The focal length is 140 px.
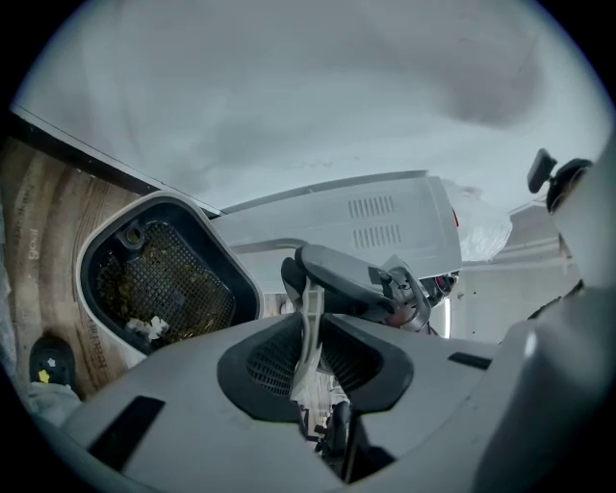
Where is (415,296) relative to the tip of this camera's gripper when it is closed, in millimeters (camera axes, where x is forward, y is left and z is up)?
(17, -102, 1)

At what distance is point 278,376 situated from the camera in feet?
0.252

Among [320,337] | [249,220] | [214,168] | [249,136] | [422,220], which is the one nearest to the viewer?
[320,337]

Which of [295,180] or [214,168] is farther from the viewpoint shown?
[295,180]

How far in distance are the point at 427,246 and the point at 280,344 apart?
376 mm

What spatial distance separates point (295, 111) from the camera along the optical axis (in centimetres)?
16.9

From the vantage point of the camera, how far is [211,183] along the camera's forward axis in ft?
0.979

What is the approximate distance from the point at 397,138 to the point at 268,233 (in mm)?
375

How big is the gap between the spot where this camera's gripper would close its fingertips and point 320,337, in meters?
0.019

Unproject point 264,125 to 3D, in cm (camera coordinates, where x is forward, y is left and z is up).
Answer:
(18.6, 7.1, 19.1)

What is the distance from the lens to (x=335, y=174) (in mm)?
343

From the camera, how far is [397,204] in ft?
1.062

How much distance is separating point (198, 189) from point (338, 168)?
0.354m

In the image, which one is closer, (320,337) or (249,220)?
(320,337)

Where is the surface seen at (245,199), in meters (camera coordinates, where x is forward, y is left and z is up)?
(0.403, 0.188, 0.138)

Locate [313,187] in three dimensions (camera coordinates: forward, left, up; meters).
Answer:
(0.378, -0.011, 0.160)

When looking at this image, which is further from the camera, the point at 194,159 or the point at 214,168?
the point at 214,168

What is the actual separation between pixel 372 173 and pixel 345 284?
0.354 meters

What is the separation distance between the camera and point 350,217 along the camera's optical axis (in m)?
0.347

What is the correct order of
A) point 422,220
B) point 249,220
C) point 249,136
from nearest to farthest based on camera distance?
point 249,136, point 422,220, point 249,220

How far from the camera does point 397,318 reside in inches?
4.86

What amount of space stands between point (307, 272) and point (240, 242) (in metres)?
0.358

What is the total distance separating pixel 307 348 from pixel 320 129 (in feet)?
0.974

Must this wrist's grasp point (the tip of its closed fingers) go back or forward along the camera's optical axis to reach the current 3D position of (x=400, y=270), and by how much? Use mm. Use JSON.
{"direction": "forward", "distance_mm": 41}

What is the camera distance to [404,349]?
55 millimetres

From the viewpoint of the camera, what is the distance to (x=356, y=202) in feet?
1.139

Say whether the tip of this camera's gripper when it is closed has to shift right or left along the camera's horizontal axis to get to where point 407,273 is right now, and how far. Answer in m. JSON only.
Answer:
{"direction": "right", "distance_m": 0.102}
